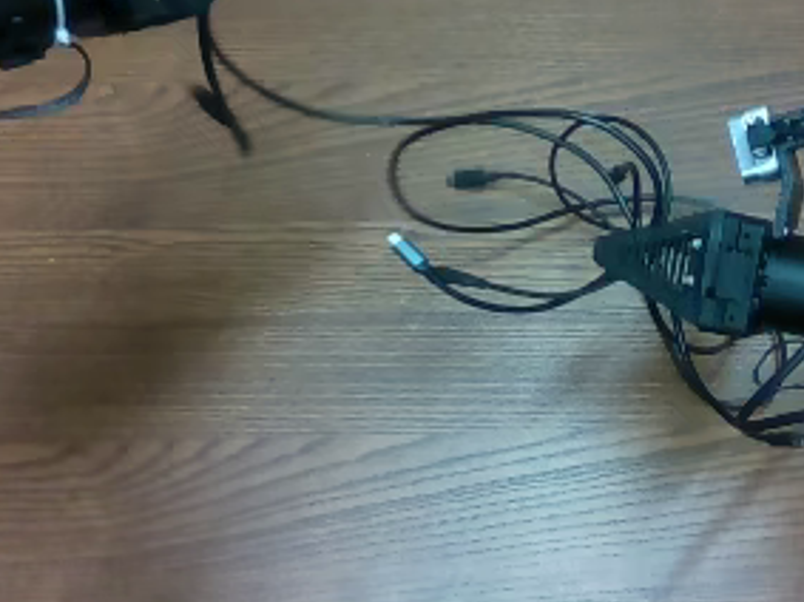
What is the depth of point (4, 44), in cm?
50.9
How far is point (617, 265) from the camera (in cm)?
76.6
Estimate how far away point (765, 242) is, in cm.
70.6
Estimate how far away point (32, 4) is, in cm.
50.4
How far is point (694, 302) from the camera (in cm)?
73.3
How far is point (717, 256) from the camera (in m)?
0.73
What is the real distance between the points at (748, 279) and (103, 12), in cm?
35.6
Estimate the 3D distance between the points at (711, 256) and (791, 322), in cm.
5.6
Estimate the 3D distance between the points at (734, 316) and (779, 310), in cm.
3.3
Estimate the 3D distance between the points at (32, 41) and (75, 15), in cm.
2.0
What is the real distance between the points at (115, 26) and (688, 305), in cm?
35.8
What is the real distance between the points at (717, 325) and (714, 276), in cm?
3.6
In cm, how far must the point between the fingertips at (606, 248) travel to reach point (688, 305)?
6.6
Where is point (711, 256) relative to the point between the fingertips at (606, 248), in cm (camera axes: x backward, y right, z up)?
4.7, 5.5, -0.5
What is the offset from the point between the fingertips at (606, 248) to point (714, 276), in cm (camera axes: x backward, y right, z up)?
4.7, 5.6, -1.6
